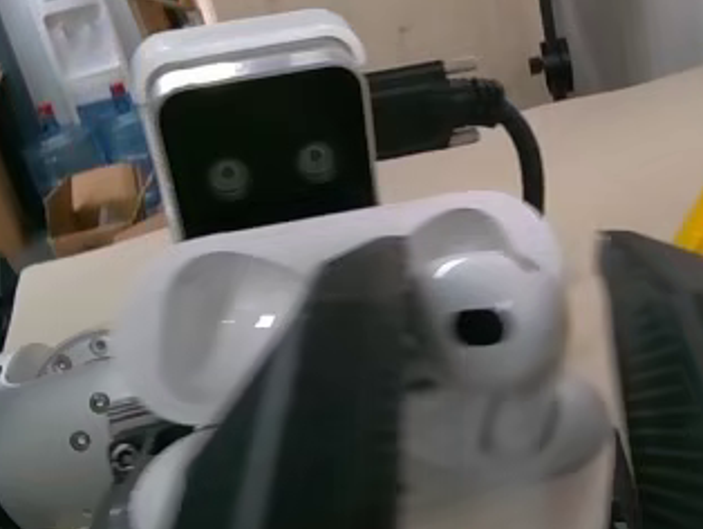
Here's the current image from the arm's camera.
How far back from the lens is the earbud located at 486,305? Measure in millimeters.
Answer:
~96mm
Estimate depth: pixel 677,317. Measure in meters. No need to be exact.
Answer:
~0.07m
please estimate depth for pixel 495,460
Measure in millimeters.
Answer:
~104mm
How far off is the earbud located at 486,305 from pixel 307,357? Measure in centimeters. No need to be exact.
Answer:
~3cm
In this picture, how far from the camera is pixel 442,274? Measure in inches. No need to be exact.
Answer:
~4in
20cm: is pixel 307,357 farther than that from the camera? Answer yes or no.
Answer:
no
